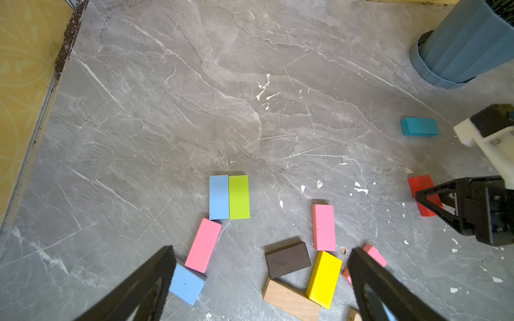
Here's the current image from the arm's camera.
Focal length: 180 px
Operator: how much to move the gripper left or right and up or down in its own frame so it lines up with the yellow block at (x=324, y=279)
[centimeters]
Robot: 9.1 cm right, then 16.7 cm down
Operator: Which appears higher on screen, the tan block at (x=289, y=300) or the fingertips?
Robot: the fingertips
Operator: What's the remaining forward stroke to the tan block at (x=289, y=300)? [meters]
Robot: 0.069 m
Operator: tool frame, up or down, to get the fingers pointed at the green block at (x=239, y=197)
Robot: down
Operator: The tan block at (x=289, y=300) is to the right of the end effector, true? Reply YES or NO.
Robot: YES
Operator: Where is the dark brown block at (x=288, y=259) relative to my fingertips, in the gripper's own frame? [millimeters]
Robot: 42 mm right, then 148 mm down, then 100 mm forward
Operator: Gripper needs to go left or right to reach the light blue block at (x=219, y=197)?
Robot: left
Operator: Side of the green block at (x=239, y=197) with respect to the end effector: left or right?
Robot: left
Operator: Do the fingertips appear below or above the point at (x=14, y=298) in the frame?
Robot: above
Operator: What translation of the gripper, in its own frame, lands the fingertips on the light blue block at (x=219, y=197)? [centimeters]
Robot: 5.8 cm left, then 8.5 cm down, then 14.9 cm forward
